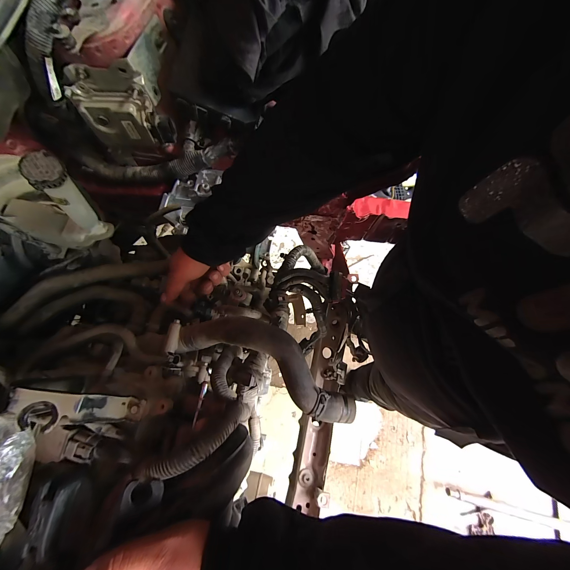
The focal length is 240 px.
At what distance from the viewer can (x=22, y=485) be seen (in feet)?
0.782

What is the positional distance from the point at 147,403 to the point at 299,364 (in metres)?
0.195

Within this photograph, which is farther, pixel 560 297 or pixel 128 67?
pixel 128 67

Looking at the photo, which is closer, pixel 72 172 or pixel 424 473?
pixel 72 172

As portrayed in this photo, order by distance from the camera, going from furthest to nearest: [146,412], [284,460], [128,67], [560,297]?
1. [284,460]
2. [128,67]
3. [146,412]
4. [560,297]

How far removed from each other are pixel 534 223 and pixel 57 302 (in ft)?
1.957

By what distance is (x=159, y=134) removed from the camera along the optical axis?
0.463 meters

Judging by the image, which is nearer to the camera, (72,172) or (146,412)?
(146,412)

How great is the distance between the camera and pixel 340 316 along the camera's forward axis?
824mm

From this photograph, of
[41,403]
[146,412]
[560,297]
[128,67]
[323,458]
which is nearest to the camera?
[560,297]

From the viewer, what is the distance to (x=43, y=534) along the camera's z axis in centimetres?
21.2

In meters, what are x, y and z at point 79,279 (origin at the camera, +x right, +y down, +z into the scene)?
(-0.337, -0.009, 0.399)

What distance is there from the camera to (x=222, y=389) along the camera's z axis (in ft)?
1.217

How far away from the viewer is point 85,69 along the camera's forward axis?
392 millimetres

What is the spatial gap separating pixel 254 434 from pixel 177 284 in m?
0.285

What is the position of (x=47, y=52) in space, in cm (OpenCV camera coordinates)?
(-34.4, -33.8, 35.3)

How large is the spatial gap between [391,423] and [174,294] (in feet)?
4.264

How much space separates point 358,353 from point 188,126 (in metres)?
0.763

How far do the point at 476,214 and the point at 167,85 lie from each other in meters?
0.545

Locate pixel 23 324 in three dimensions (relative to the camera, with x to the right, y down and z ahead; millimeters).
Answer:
(-410, 62, 382)

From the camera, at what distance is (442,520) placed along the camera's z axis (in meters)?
1.116

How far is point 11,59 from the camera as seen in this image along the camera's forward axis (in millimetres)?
341

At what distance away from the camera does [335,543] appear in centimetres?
22.3
